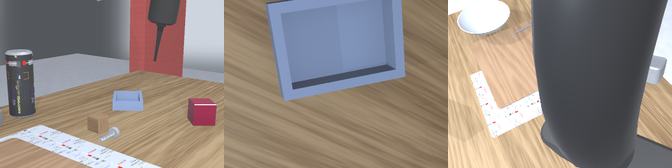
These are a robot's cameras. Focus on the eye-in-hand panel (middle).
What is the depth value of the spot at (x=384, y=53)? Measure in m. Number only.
0.257
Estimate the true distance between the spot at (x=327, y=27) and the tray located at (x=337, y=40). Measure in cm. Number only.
1.2
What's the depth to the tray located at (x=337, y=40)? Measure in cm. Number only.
24.4
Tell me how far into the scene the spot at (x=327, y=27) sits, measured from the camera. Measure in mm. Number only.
239
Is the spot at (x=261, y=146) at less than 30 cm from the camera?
Yes
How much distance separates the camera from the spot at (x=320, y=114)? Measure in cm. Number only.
25.9
